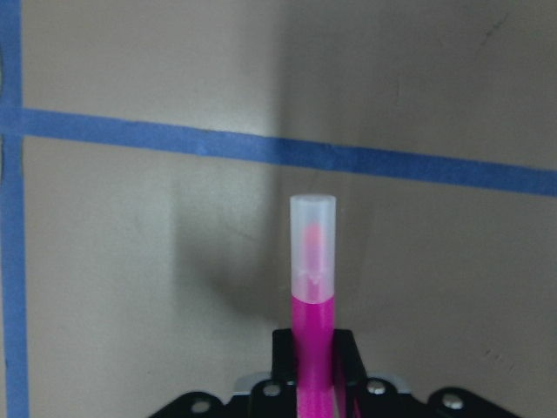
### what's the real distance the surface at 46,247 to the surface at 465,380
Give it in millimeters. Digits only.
189

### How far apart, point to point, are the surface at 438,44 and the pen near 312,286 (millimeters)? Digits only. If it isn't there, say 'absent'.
97

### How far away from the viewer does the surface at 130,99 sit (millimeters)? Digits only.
150

